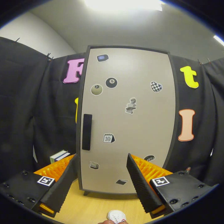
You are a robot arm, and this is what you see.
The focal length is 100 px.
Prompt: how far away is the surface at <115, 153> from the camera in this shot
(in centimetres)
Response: That's 35.5 centimetres.

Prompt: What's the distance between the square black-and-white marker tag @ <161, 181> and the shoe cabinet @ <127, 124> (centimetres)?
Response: My estimate is 29.4 centimetres.

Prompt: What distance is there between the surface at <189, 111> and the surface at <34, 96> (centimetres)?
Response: About 151.1 centimetres.

